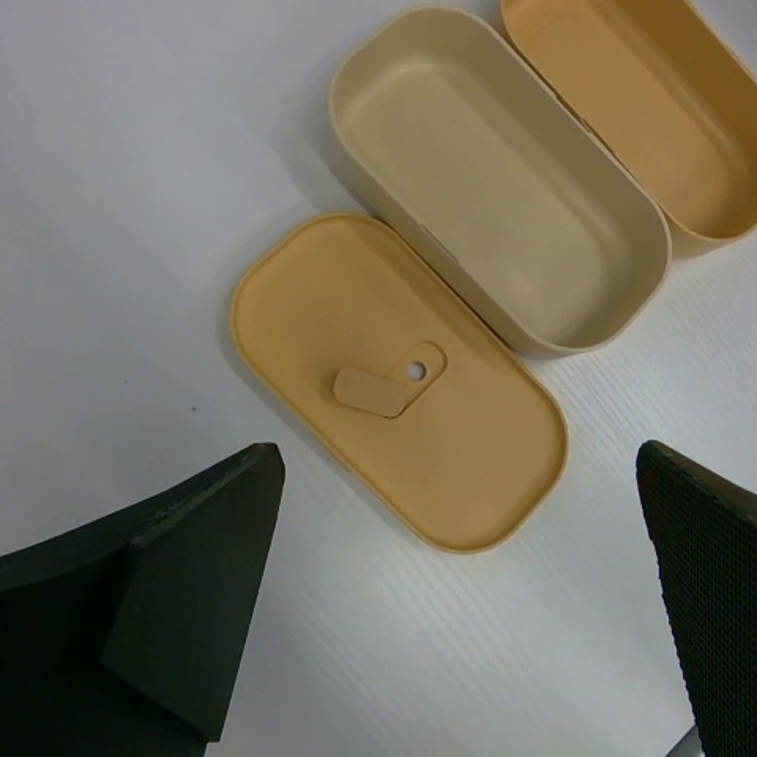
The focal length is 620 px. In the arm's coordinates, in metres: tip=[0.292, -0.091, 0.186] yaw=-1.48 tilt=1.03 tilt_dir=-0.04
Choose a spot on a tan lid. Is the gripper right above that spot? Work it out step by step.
Tan lid: at (344, 324)
Going straight down, the gripper lands at: (391, 465)
Offset right in the picture ≈ -0.025 m
Offset up in the picture ≈ 0.071 m
Picture right, in the arm's axes = (cos(yaw), sin(yaw)) = (cos(-1.48), sin(-1.48)) = (0.091, -0.996)
Picture up, in the arm's axes = (-sin(yaw), cos(yaw)) = (0.996, 0.091)
Move = offset right × picture right + offset up × picture up = -0.025 × (0.091, -0.996) + 0.071 × (0.996, 0.091) = (0.068, 0.031) m
New position = tip + move = (0.292, -0.091) + (0.068, 0.031) = (0.360, -0.060) m
Length of the move = √(0.068² + 0.031²) = 0.075 m
Lined up (within 0.02 m)? 0.075 ≥ 0.02, so no
